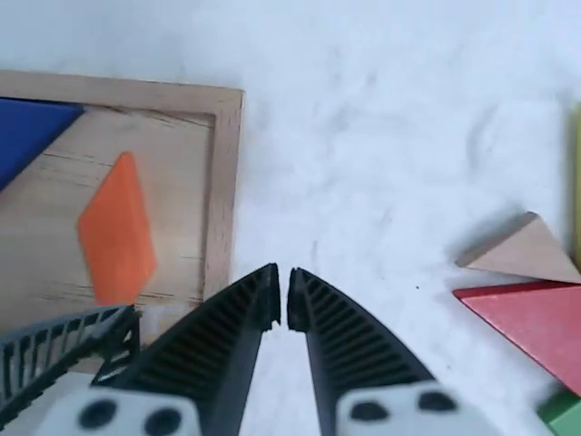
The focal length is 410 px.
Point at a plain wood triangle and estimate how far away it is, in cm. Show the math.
Location: (526, 250)
Edge pixels: (517, 276), (526, 213)
Size in the image = √((526 − 517)² + (276 − 213)²) = 64 px
Physical size ≈ 2.4 cm
Distance = focal length × physical size / size in the image = 410 × 2.4 / 64 = 15.4 cm
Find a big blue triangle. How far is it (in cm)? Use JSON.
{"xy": [27, 127], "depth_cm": 15.6}
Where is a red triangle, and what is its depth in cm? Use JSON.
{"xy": [536, 318], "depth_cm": 15.7}
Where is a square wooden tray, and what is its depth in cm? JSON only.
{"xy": [228, 182], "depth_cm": 16.1}
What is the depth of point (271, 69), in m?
0.153
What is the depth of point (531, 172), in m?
0.154
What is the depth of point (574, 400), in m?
0.164
